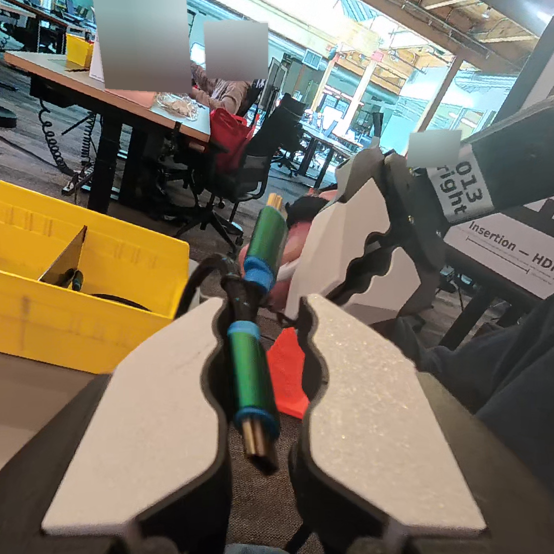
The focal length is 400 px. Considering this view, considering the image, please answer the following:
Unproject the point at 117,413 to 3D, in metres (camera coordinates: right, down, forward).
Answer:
(-0.033, 0.028, 0.078)

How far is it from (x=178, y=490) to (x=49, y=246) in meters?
0.57

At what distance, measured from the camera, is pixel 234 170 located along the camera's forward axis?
8.319 feet

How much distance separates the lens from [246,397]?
10.0 cm

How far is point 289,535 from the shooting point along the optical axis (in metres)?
1.08

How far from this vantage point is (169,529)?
0.06 meters

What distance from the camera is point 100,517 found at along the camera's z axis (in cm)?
5.8

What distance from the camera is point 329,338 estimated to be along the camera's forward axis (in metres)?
0.10

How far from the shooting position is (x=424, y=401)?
8.3 centimetres

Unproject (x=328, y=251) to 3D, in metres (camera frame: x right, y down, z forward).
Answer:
(0.020, -0.009, 0.166)

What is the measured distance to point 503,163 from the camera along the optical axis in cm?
22.7

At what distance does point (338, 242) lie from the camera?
0.17 m

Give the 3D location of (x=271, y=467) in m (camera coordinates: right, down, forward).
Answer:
(-0.002, 0.048, 0.096)
